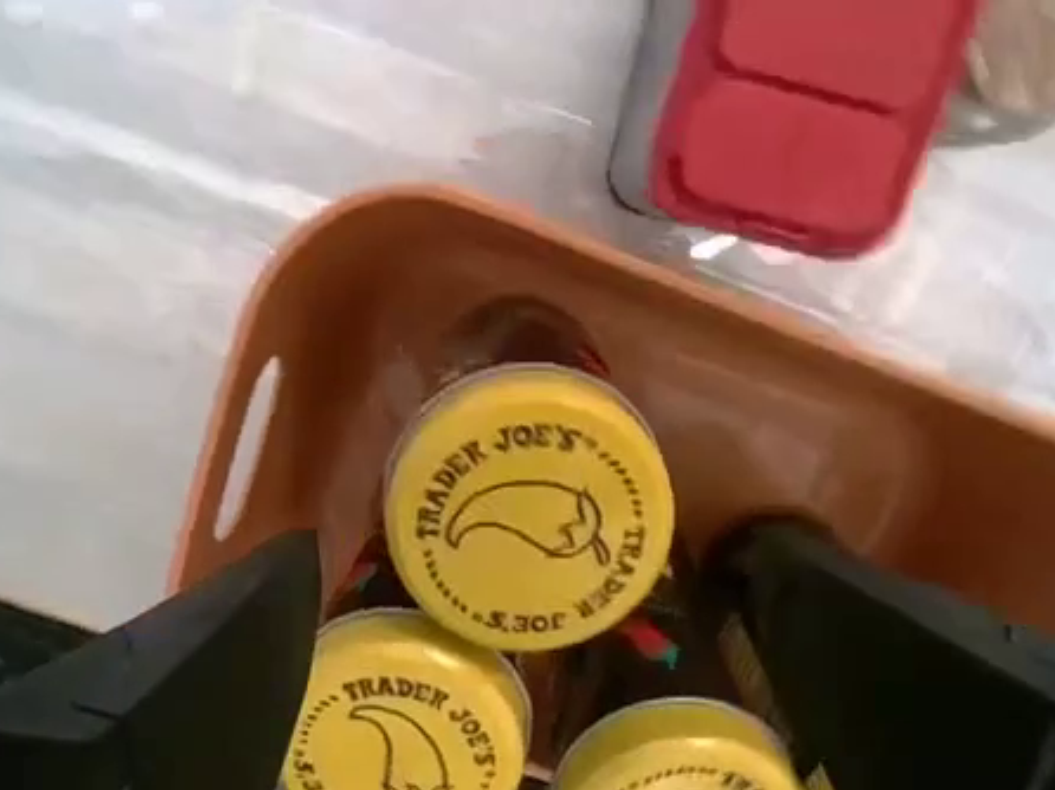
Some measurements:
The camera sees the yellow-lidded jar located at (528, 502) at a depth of 13.1 centimeters.
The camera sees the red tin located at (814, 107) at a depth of 13.7 centimeters.
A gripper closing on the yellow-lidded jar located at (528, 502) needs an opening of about 4.9 centimeters.
